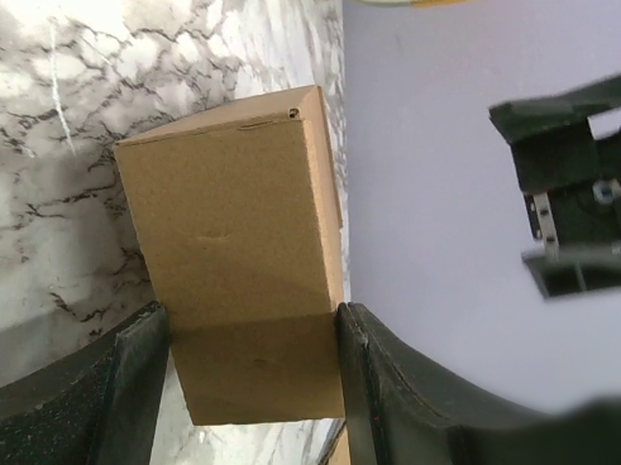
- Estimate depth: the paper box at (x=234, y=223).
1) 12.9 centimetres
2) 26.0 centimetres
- 1
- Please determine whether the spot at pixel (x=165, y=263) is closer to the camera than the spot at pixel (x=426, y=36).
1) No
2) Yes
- 2
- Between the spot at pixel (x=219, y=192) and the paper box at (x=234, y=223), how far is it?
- 0.9 centimetres
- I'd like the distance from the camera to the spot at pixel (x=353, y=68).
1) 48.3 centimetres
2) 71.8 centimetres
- 2
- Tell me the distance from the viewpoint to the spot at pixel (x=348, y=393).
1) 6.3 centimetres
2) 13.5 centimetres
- 2
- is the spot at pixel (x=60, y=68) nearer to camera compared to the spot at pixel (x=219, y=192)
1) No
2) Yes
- 1
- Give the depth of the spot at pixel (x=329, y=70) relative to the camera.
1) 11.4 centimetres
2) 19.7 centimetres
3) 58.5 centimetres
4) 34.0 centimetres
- 3
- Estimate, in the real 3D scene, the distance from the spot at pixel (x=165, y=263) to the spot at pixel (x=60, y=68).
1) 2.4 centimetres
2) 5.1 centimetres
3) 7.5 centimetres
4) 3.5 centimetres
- 3
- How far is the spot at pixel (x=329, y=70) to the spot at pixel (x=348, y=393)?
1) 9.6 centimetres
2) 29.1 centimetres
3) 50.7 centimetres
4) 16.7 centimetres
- 3
